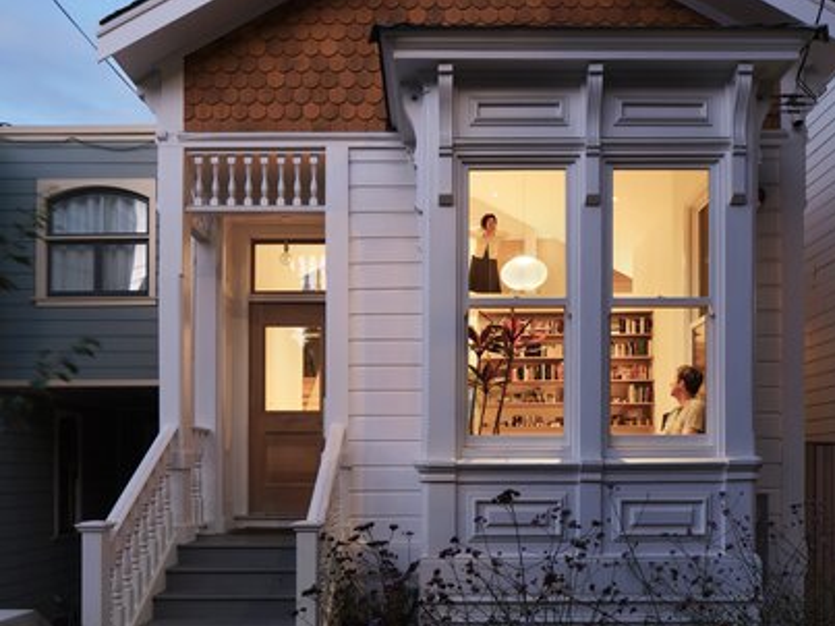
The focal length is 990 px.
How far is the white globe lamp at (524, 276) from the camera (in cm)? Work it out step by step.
Opposite edges: (500, 274), (548, 274)
Physical size ≈ 31.3 cm
Apparent size = 548 - 500 = 48 px
Distance from the camera = focal length · physical size / apparent size = 990 · 31.3 / 48 = 645.6 cm
